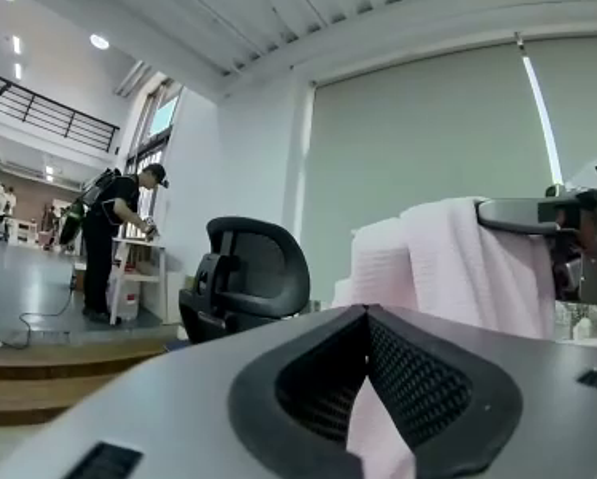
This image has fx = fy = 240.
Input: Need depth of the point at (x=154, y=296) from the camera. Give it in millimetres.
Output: About 2500 mm.
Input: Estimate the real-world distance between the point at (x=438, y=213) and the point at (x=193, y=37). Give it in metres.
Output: My estimate is 2.720 m.
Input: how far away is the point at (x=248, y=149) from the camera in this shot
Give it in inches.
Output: About 82.9 in from the camera.
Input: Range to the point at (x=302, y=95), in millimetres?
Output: 1860 mm from the camera.
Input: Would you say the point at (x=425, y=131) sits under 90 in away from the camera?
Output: Yep.
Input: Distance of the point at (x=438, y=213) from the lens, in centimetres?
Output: The camera is 19.5 cm from the point at (x=438, y=213).
